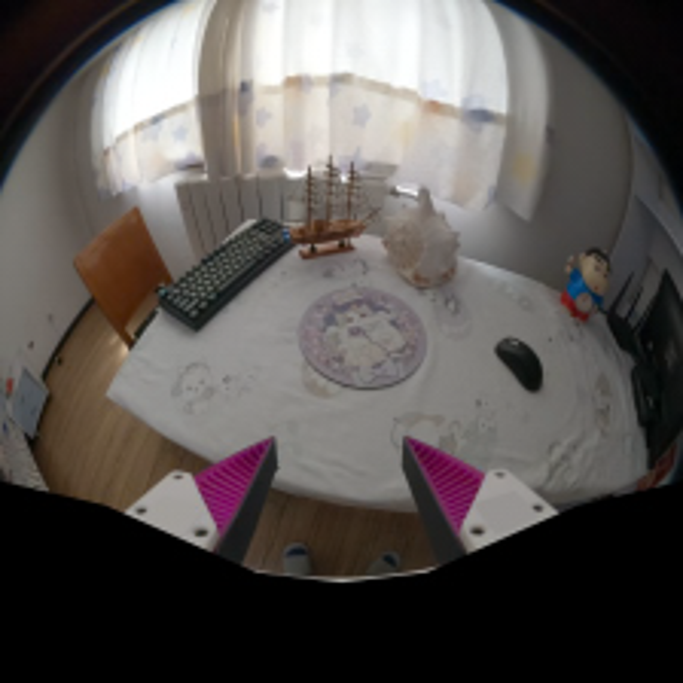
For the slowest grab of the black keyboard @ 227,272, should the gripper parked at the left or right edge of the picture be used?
right
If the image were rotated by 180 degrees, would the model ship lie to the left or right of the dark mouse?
right
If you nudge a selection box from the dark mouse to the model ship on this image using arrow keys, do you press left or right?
left
